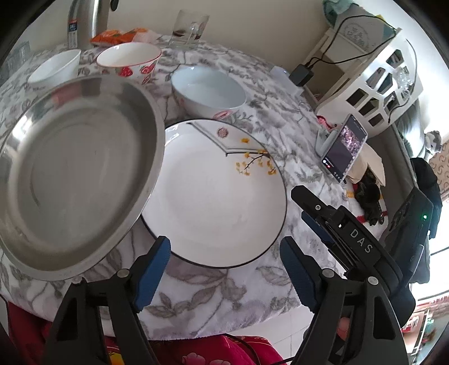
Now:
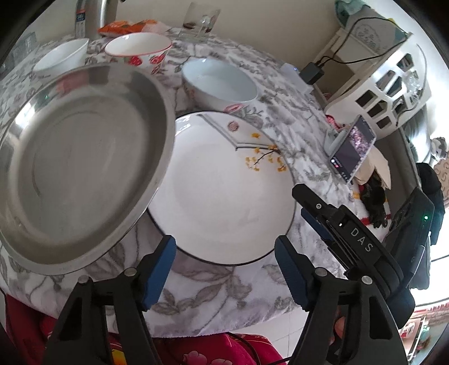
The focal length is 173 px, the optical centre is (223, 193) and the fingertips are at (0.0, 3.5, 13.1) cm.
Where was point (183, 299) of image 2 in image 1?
[180, 302]
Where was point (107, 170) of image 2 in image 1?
[102, 180]
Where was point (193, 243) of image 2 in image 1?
[187, 248]
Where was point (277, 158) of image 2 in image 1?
[267, 161]
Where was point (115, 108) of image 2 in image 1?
[107, 119]
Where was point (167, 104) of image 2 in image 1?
[156, 114]
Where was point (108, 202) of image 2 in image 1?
[105, 210]
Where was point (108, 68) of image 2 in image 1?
[100, 80]
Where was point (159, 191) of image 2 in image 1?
[152, 198]
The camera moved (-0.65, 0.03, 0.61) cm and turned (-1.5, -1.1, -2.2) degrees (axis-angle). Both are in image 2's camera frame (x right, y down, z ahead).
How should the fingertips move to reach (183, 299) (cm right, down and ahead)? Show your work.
Same point in image 1: (180, 302)
Lens distortion: too large to triangulate
Estimated depth: about 14.6 cm
Right of the camera: about -4.0 cm
Down from the camera: about 10.7 cm
Offset = (right, down, depth) - fingertips = (-4.0, 10.7, 14.6) - (0.0, 3.5, 13.1) = (-4.0, 7.2, 1.5) cm
Between the fingers? no
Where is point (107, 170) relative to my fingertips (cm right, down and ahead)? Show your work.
Same point in image 1: (102, 180)
Lens distortion: too large to triangulate
Estimated depth: about 13.8 cm
Right of the camera: about -11.2 cm
Down from the camera: about -2.2 cm
Offset = (right, down, depth) - fingertips = (-11.2, -2.2, 13.8) - (0.0, 3.5, 13.1) = (-11.2, -5.7, 0.7) cm
Between the fingers? no
